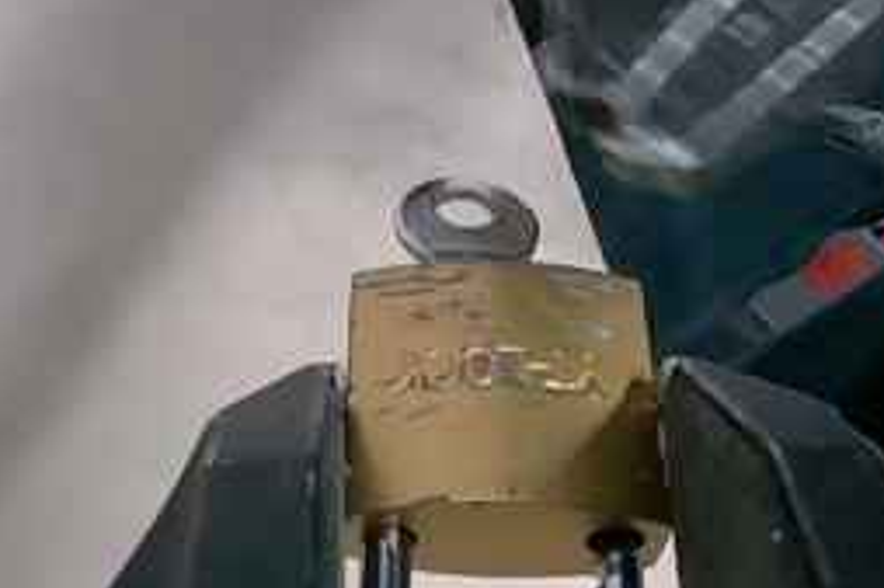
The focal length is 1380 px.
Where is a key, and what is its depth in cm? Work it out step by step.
Location: (468, 217)
Opposite edges: (395, 220), (537, 220)
Span in the image = 537 - 395 = 142 px
True span ≈ 1.2 cm
Depth = focal length × true span / span in the image = 1380 × 1.2 / 142 = 11.7 cm
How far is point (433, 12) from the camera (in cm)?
27.9
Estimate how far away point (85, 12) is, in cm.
21.7
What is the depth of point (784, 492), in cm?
7.6
